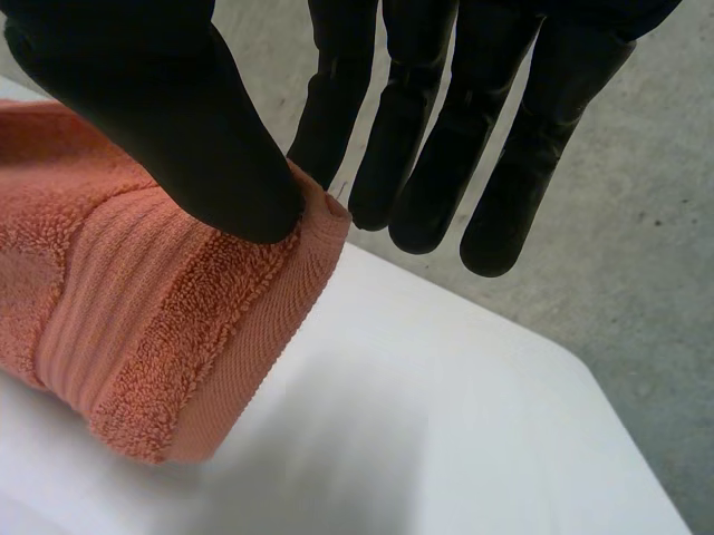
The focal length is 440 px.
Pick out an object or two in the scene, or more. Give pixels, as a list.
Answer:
- towel (169, 336)

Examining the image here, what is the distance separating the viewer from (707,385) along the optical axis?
611 mm

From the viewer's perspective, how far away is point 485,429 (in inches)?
13.01

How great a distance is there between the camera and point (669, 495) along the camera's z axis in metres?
0.665

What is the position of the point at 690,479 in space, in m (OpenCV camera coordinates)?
(0.501, 0.322, 0.649)

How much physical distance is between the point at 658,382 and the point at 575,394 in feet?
0.771

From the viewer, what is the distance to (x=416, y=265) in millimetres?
663

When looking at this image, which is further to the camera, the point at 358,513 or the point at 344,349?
the point at 344,349

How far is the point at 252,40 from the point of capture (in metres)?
0.640

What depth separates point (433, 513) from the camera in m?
0.231

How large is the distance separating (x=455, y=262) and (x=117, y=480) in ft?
1.769

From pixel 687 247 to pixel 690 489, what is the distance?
37.3cm

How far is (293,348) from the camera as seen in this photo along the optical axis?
326 mm

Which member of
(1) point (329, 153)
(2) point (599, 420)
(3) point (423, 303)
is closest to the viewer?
(1) point (329, 153)

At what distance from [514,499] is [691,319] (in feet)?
1.618

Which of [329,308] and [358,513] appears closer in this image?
[358,513]

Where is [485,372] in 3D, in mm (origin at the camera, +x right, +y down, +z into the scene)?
(130, 107, 430)

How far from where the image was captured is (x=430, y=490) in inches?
9.68
